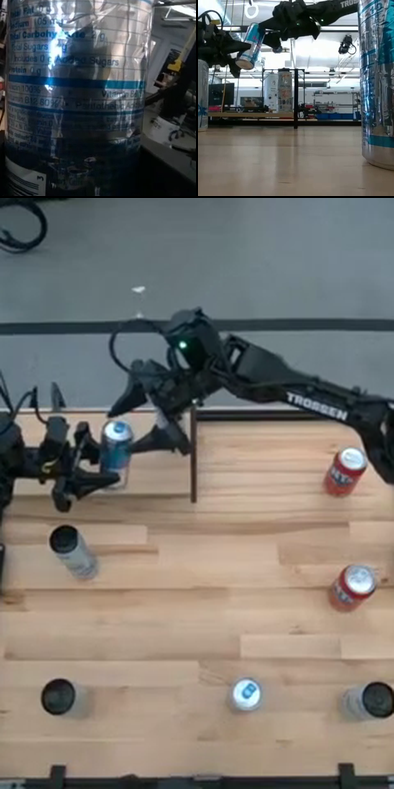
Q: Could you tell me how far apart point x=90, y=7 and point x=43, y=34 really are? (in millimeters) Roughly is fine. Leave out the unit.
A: 16
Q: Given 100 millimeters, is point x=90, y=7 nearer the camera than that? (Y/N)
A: Y
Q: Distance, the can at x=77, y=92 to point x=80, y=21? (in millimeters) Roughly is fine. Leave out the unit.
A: 21
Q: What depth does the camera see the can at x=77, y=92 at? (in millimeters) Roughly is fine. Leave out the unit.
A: 70
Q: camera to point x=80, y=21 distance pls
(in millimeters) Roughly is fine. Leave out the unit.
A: 69
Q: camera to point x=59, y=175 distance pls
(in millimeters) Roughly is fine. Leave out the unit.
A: 71
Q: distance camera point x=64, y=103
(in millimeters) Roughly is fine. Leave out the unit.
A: 70
